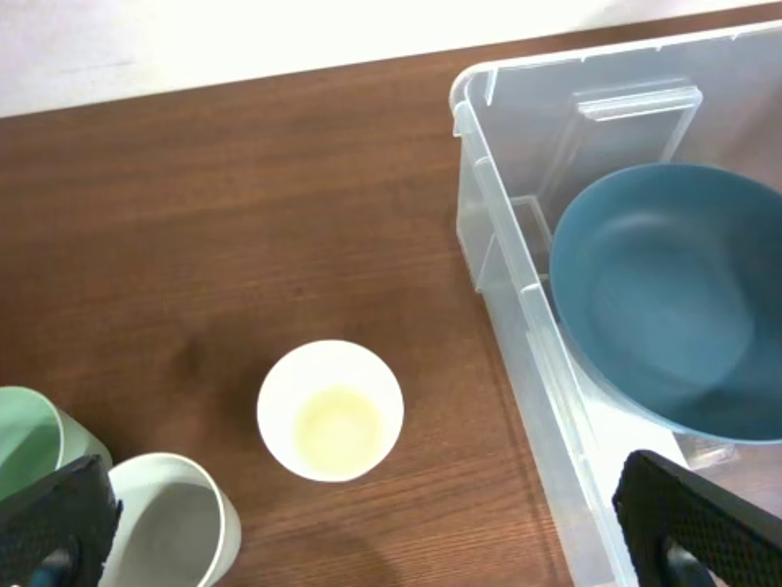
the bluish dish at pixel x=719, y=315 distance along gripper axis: 272mm
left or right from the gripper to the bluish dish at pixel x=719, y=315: Right
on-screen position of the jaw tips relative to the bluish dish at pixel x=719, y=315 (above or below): Below
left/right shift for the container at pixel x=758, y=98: Right by 282mm
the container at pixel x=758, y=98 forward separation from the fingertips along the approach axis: 337mm
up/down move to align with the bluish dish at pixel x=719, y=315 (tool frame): Down by 112mm
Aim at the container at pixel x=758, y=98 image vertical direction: Up
